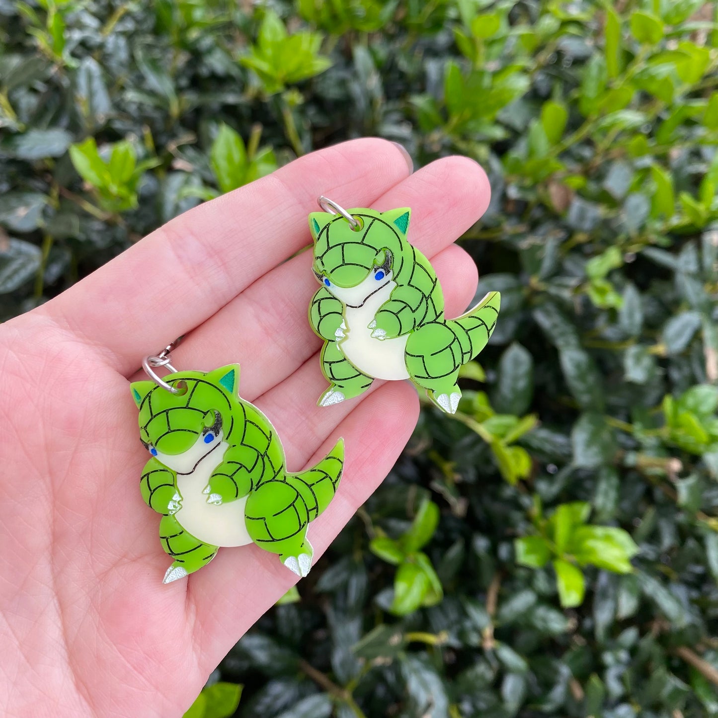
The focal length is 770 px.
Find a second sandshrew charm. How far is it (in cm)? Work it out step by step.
Pixel: (386, 309)
Endpoints: (319, 199), (455, 410)
Apparent span = sqrt((455 - 319)**2 + (410 - 199)**2) = 251 px
Physical span ~ 5.6 cm
Distance from the camera = focal length * physical span / apparent span = 770 * 5.6 / 251 = 17.2 cm
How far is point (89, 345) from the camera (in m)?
0.17
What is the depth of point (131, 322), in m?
0.17
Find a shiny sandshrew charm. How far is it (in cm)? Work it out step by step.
Pixel: (223, 473)
Endpoints: (141, 382), (309, 568)
Apparent span = sqrt((309 - 141)**2 + (568 - 382)**2) = 251 px
Physical span ~ 5.3 cm
Distance from the camera = focal length * physical span / apparent span = 770 * 5.3 / 251 = 16.3 cm
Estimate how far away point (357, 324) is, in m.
0.17
